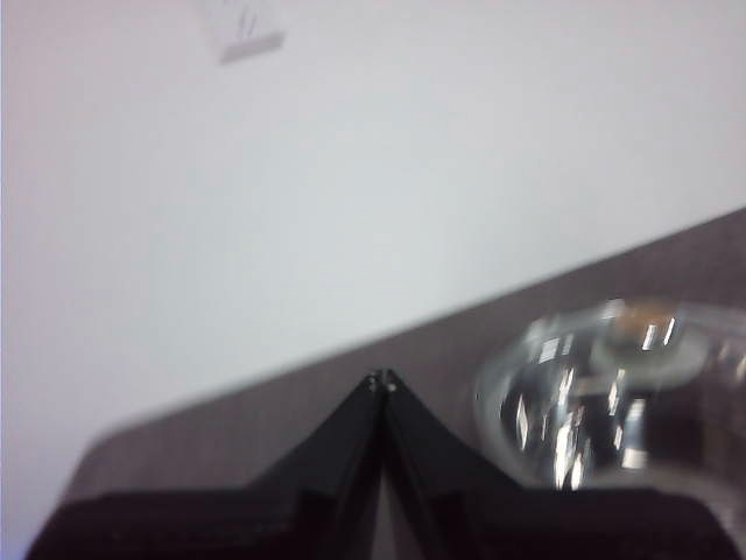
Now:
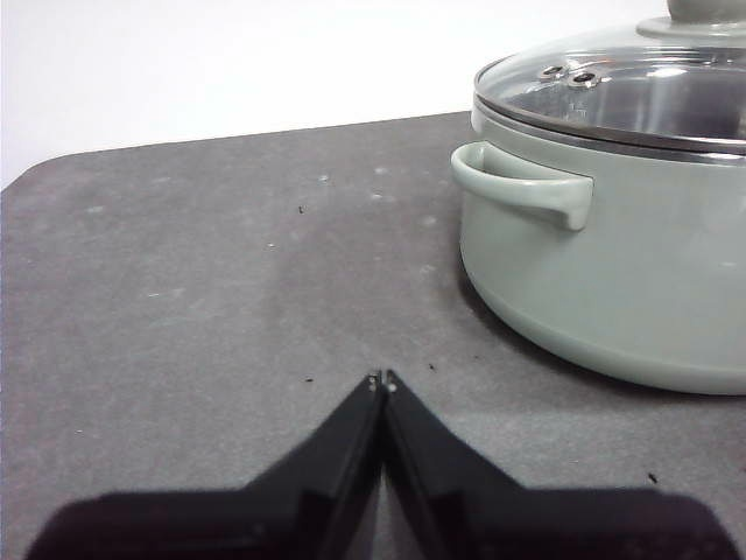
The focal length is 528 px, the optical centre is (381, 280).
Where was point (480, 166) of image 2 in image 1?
hidden
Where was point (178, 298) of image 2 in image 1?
out of view
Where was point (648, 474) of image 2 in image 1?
out of view
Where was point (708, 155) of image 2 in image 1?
hidden
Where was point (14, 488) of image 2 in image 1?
out of view
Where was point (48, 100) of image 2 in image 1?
[92, 399]
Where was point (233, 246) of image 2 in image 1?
hidden
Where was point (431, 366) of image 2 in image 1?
out of view
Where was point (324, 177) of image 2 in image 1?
hidden
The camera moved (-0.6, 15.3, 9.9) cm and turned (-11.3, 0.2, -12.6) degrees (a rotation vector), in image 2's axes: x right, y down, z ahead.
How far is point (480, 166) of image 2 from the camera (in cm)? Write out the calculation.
Match in image 1: hidden, so can't triangulate
Depth by eye ≈ 27.7 cm
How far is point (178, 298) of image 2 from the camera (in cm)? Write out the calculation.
Match in image 1: out of view, so can't triangulate
Depth by eye ≈ 39.0 cm
